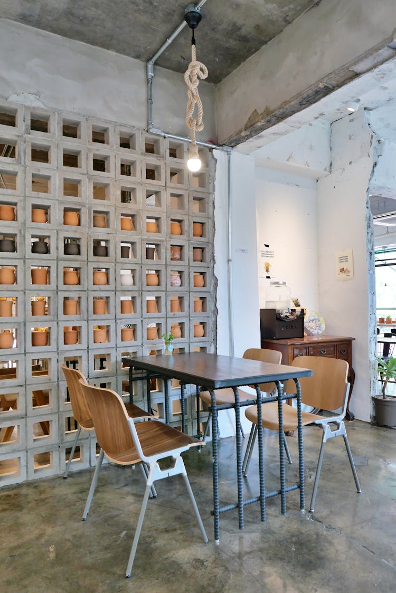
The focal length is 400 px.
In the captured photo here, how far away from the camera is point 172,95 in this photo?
369 centimetres

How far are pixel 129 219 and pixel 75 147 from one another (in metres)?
0.69

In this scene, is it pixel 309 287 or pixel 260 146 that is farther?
pixel 309 287

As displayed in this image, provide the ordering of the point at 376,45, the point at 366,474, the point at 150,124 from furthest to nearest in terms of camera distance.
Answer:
the point at 150,124, the point at 366,474, the point at 376,45

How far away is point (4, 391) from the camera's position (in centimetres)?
286

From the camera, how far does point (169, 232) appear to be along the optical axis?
11.8ft

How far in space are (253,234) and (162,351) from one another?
1512 millimetres

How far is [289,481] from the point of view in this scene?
2.74 metres

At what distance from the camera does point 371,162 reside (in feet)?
14.4

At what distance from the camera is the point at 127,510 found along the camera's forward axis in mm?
2410

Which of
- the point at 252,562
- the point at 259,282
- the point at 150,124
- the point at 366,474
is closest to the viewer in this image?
the point at 252,562

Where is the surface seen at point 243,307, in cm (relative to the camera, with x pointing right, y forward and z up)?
(45, 399, -11)

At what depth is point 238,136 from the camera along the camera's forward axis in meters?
3.68

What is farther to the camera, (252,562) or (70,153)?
(70,153)

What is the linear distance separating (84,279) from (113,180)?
0.88 meters

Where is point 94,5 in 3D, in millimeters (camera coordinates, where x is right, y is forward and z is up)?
(-742, 2873, 2082)

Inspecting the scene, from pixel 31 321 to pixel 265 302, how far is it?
2.63 m

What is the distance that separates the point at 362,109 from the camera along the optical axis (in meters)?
4.46

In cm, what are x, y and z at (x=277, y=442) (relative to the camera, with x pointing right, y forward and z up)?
(71, 357, -130)

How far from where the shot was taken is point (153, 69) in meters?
3.54

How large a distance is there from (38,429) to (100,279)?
7.27ft

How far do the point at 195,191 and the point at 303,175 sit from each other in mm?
1889
